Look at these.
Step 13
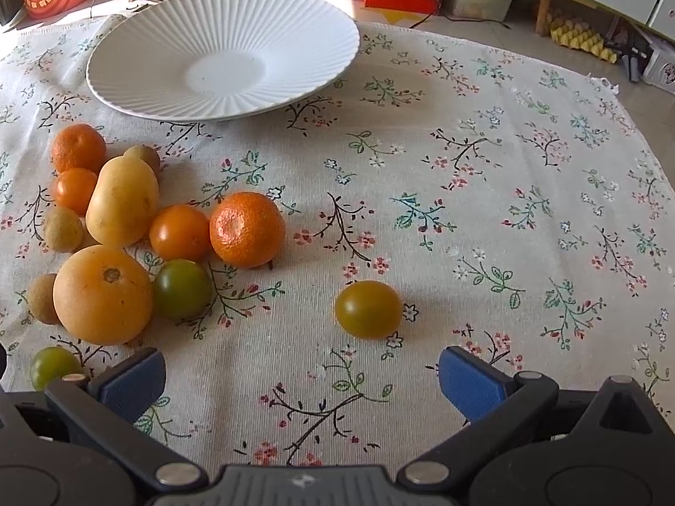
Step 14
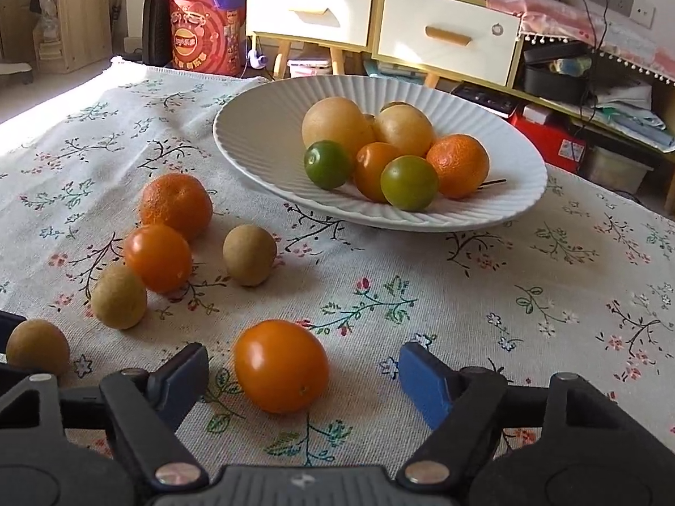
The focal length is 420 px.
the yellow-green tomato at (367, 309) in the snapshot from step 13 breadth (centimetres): 3.2
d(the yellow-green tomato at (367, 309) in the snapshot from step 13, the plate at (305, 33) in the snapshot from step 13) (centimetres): 24.5
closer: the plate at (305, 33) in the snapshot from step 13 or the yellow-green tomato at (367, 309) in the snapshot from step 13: yellow-green tomato
